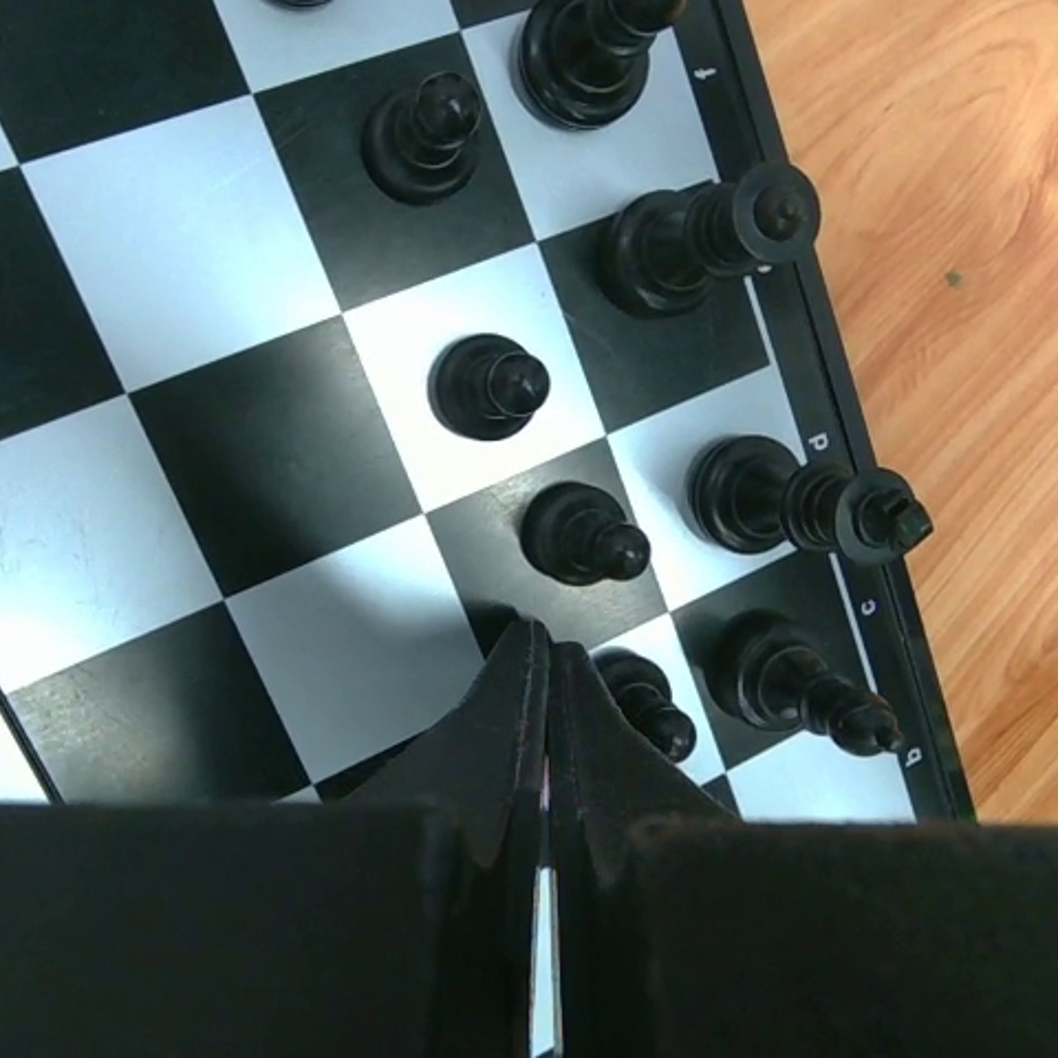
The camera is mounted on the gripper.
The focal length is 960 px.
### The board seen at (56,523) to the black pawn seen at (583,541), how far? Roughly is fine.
approximately 7 centimetres

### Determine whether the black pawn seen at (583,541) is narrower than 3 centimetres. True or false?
true

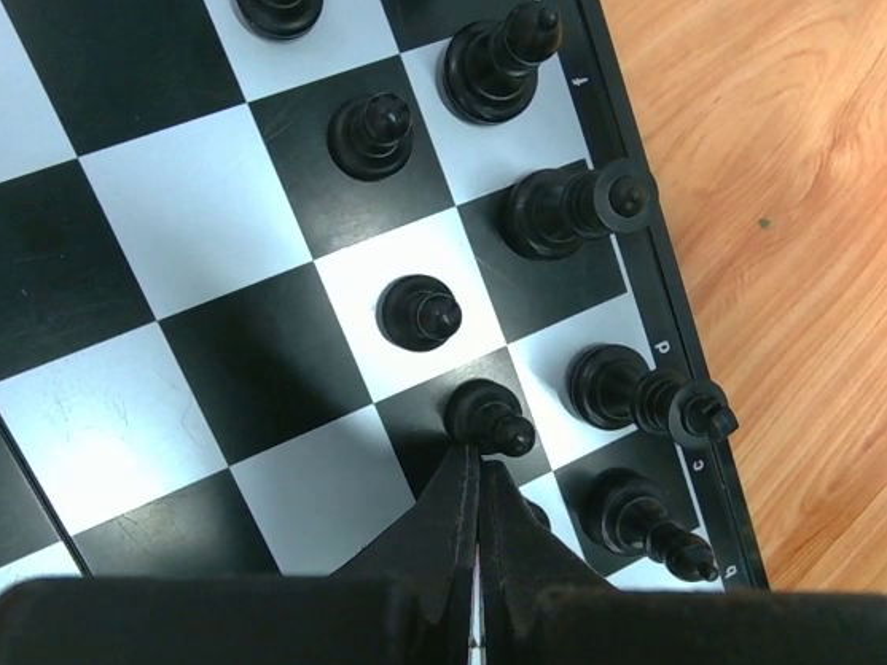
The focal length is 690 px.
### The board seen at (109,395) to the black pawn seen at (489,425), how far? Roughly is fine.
approximately 7 centimetres

